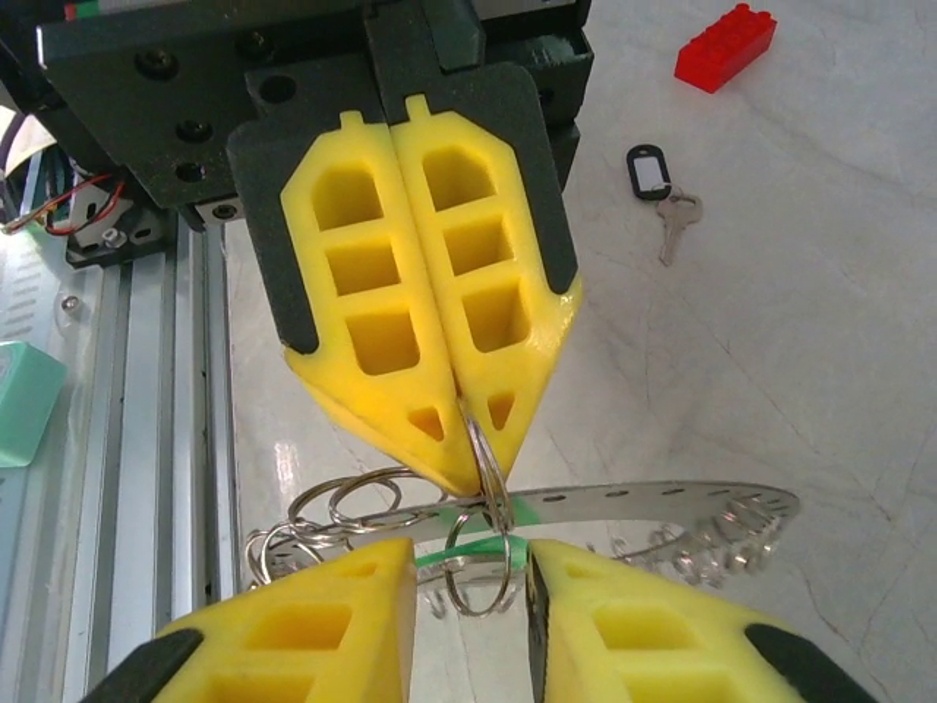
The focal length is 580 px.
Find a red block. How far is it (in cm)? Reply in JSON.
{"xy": [737, 40], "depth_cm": 37.1}
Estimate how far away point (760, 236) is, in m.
0.319
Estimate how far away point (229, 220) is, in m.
0.138
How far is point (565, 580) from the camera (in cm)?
7.5
